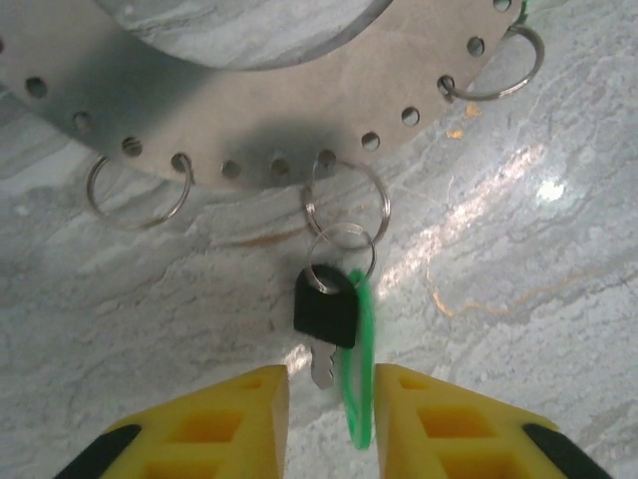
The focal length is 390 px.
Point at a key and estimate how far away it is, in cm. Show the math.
Pixel: (326, 317)
Edges: (294, 326), (357, 326)
Apparent size = 357 - 294 = 63 px
Physical size ≈ 1.7 cm
Distance from the camera = focal length * physical size / apparent size = 390 * 1.7 / 63 = 10.5 cm
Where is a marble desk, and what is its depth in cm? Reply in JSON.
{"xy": [558, 299], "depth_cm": 12.1}
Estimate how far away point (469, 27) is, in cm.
9.8
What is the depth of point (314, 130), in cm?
9.8
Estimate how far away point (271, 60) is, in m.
0.094
